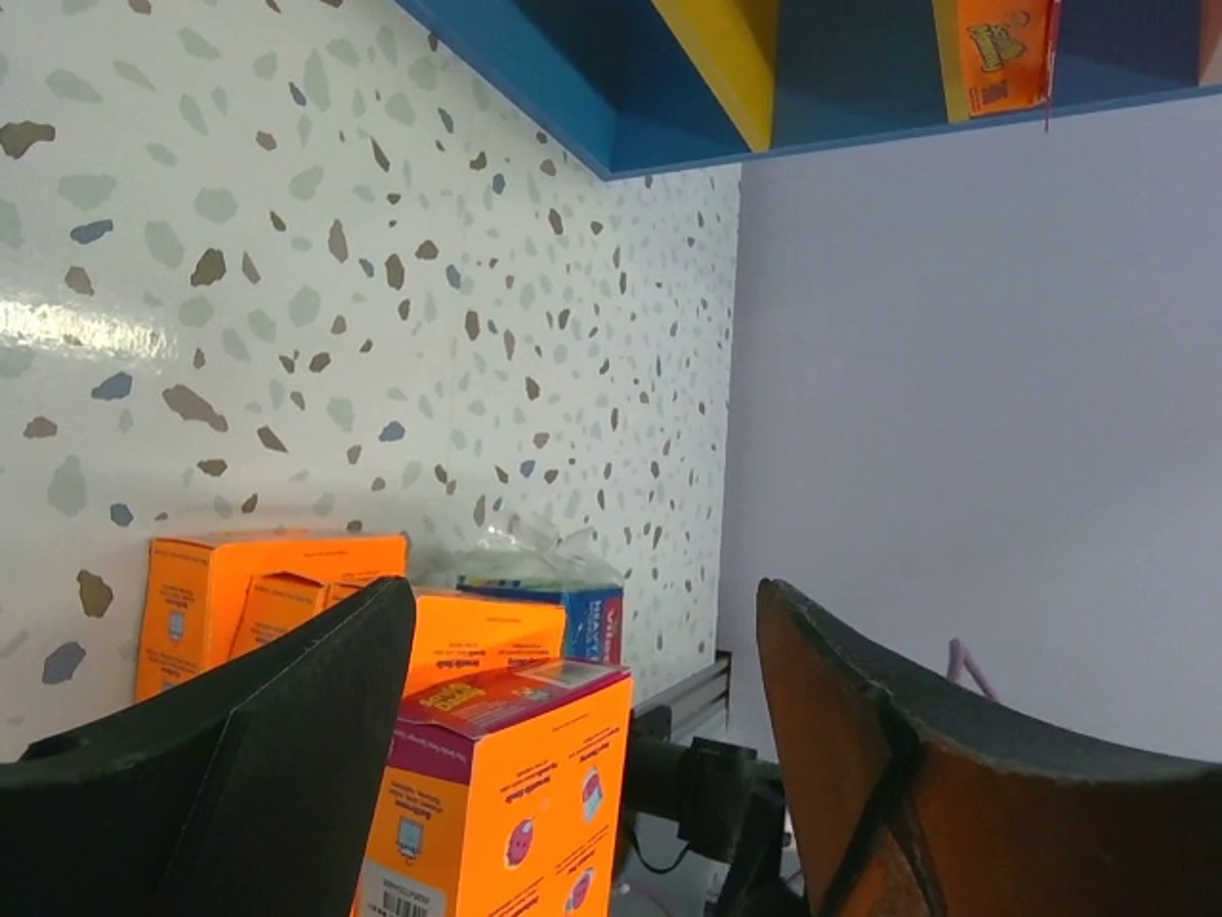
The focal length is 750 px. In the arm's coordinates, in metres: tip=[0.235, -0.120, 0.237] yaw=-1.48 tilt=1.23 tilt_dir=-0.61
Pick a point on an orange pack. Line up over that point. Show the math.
Orange pack: pixel (499, 803)
Where the gripper would land: (13, 519)
Offset right in the image ≈ 0.054 m
Offset up in the image ≈ -0.082 m
Image right, in the arm's axes = (cos(yaw), sin(yaw)) = (cos(-1.48), sin(-1.48)) = (0.091, -0.996)
Image up, in the arm's axes = (-sin(yaw), cos(yaw)) = (0.996, 0.091)
Move = offset right · image right + offset up · image up = 0.054 · (0.091, -0.996) + (-0.082) · (0.996, 0.091) = (-0.077, -0.061) m
Goal = tip + move = (0.235, -0.120) + (-0.077, -0.061) = (0.158, -0.181) m
Length of the move = √((-0.077)² + (-0.061)²) = 0.098 m
Lined up before moving (within 0.02 m)? 0.098 ≥ 0.02, so no
